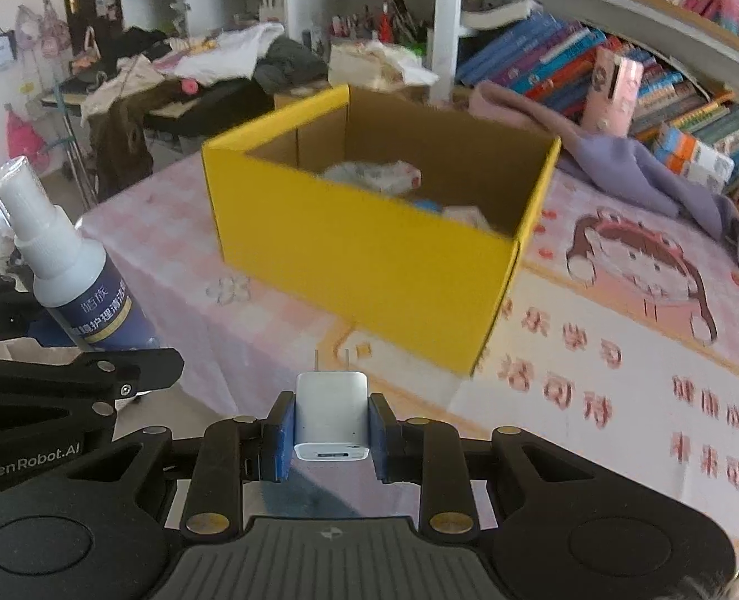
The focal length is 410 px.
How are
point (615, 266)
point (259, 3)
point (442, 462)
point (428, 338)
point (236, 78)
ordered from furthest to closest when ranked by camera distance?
point (259, 3), point (236, 78), point (615, 266), point (428, 338), point (442, 462)

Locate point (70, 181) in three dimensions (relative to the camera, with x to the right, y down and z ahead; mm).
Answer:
(-1669, -687, 1827)

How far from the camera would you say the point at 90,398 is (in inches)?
3.92

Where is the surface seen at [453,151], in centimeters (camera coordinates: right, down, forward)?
(8.8, -15.2, 40.1)

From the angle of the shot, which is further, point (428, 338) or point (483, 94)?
point (483, 94)

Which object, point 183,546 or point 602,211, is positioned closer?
point 183,546

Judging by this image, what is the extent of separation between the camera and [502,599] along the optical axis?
0.133 feet

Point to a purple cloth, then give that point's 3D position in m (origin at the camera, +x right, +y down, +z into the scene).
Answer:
(622, 163), at (0.372, -0.196, 0.499)

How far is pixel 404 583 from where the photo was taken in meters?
0.044

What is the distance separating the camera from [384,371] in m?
0.288

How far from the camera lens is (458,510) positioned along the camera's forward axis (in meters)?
0.061

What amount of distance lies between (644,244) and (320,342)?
1.410 feet

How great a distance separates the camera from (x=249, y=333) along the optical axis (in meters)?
0.305

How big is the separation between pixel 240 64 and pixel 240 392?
65.2 centimetres

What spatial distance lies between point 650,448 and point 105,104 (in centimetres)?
104.2

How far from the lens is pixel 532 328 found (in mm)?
328

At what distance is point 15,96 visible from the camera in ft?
4.861

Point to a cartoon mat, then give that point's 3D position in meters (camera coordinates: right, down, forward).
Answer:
[632,322], at (0.254, 0.021, 0.341)

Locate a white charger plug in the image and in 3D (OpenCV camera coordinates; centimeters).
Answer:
(331, 415), at (-1.2, 3.7, 13.0)

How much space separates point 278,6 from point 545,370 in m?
1.000
